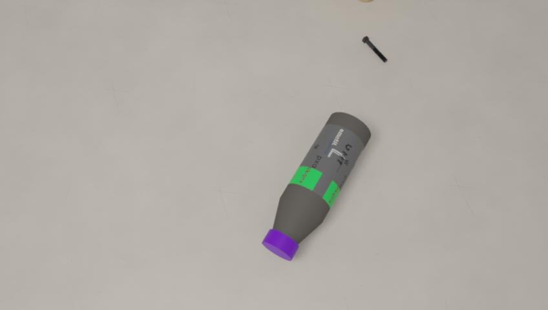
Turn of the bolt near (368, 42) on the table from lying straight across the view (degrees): 55°
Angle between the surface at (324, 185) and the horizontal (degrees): 23°
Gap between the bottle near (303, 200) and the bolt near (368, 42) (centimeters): 10 cm
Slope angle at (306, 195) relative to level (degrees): 0°
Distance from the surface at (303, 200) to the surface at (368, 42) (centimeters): 21 cm
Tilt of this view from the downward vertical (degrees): 24°
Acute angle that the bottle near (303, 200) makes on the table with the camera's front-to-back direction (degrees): 30°
